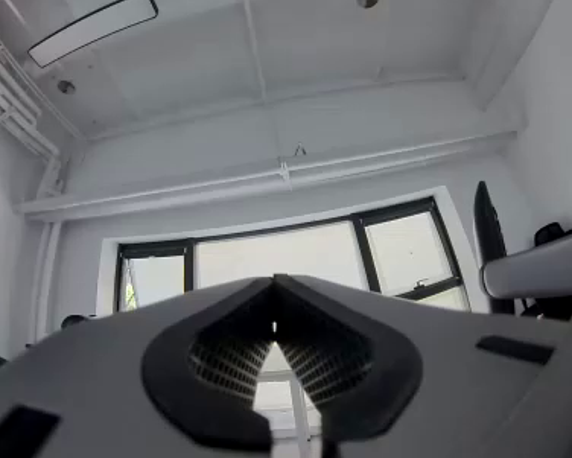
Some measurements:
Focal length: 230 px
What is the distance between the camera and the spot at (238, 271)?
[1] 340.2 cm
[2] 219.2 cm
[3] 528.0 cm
2
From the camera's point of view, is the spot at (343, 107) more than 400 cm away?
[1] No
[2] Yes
1
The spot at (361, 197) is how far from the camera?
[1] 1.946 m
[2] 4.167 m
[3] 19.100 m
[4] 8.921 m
1
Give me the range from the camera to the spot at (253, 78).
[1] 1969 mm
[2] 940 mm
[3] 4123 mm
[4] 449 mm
1
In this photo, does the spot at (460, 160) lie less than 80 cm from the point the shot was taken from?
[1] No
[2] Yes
1
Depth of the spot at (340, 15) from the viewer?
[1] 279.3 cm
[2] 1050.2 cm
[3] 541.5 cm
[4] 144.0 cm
4
